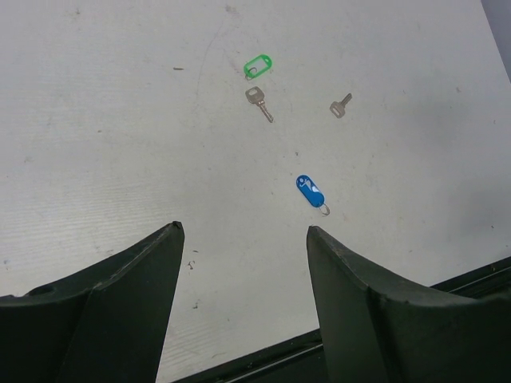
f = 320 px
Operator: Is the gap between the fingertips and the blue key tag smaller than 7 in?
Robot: No
